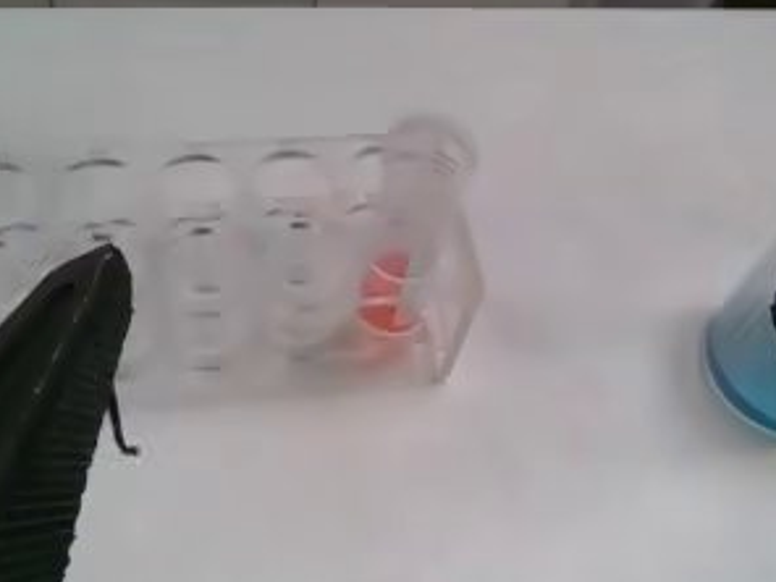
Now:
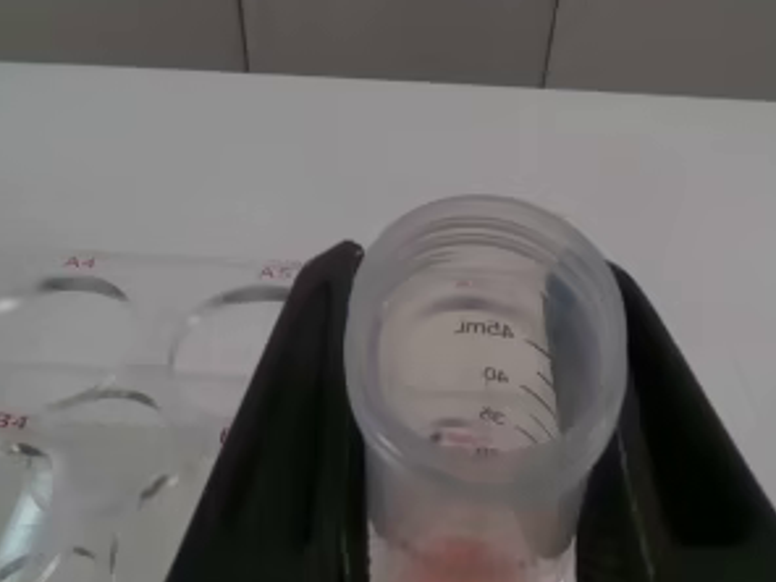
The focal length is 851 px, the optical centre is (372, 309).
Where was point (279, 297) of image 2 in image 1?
[205, 161]
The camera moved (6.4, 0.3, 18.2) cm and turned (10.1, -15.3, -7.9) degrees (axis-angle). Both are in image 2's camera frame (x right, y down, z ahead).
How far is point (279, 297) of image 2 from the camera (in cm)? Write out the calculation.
Match in image 1: (205, 161)
Lens distortion: small
With the camera's turn undone = (205, 161) rotated by (-10.1, 15.3, 7.9) degrees = (446, 309)
Parallax in x = 446 - 279 = 167 px
Pixels from centre = 446 - 372 = 74 px
Depth = (focal length × move right - pixels from centre × move ahead) / parallax = (851 × 6.4 - 74 × 18.2) / 167 = (5446.4 - 1346.8) / 167 = 4099.6 / 167 = 24.5 cm
